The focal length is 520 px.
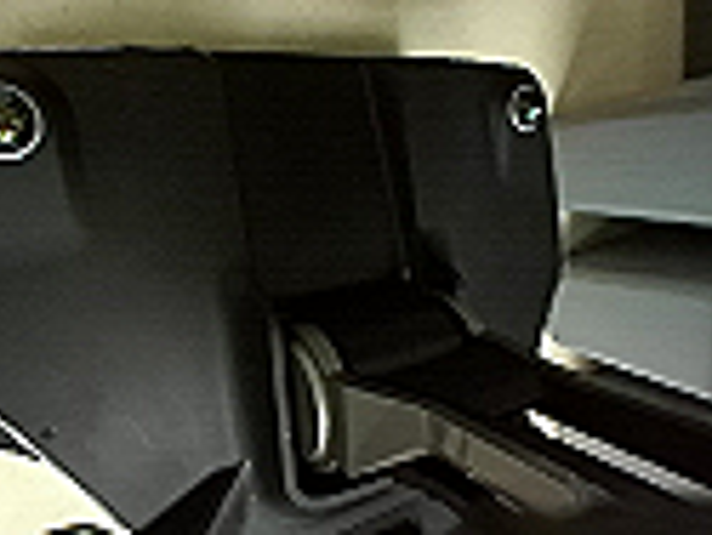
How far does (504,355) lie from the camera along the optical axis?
0.420 meters

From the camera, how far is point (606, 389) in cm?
33.8

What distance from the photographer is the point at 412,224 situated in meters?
0.572

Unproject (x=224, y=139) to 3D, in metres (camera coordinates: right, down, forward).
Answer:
(-0.117, -0.114, 0.455)

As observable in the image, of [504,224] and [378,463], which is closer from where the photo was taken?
[378,463]

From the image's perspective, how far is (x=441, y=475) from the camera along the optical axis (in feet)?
1.152

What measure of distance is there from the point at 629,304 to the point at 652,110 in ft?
1.150

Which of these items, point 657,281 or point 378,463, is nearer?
point 378,463

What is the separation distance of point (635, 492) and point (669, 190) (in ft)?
2.623

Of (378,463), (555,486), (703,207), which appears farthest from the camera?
(703,207)

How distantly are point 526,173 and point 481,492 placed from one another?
434 millimetres

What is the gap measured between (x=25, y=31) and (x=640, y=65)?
3.935 ft

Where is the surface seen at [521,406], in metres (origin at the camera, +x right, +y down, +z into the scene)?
(0.112, 0.096, 0.361)

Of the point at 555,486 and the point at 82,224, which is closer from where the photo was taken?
the point at 555,486

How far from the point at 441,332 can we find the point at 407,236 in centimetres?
15.1

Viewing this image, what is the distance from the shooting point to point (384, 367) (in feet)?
1.360

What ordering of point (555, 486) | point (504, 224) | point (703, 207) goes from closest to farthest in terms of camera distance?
1. point (555, 486)
2. point (504, 224)
3. point (703, 207)

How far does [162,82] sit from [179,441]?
0.998 feet

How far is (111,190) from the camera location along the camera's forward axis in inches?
16.20

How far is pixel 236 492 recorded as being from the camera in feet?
0.377

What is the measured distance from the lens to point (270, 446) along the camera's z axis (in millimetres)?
450

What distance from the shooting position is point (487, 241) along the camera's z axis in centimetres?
62.2

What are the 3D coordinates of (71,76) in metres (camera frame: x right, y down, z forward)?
(-0.225, -0.151, 0.395)
